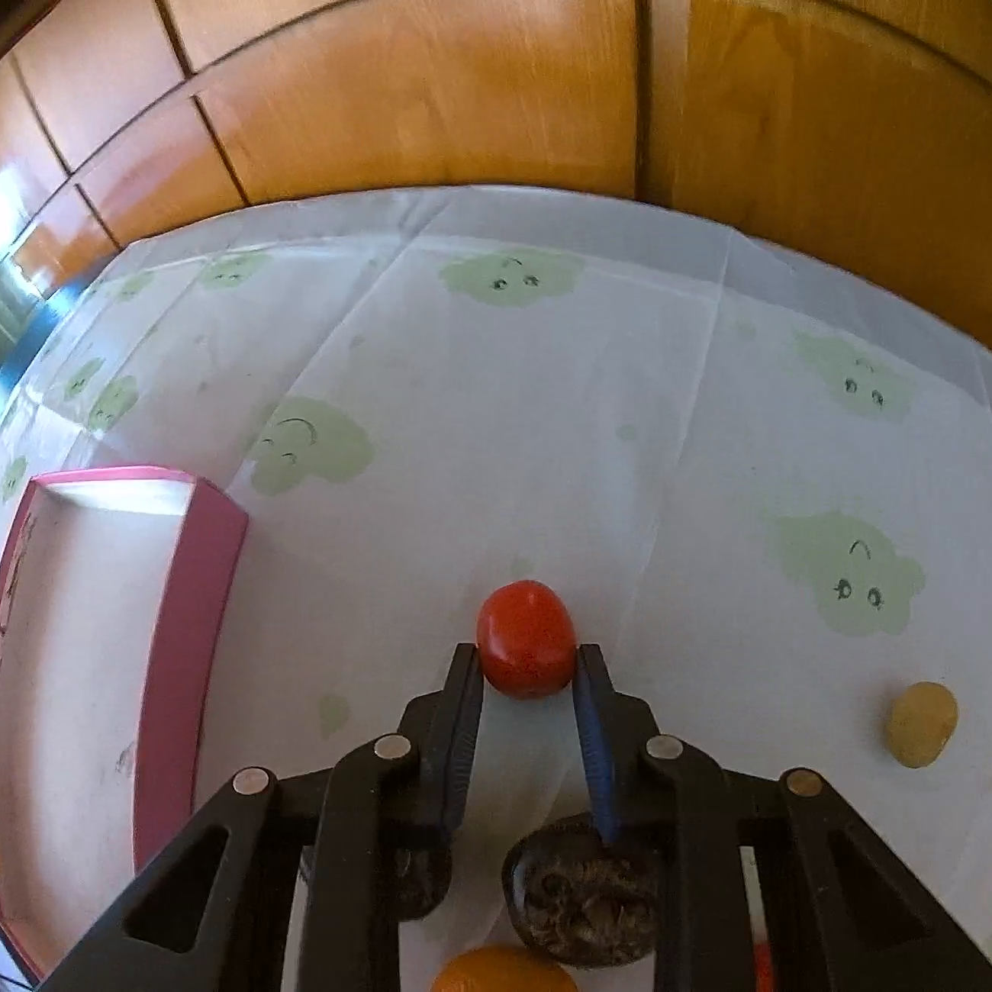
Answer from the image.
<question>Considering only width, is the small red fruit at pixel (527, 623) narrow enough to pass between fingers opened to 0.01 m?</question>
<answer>No.</answer>
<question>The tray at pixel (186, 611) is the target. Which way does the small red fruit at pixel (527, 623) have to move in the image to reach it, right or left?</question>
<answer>Left.</answer>
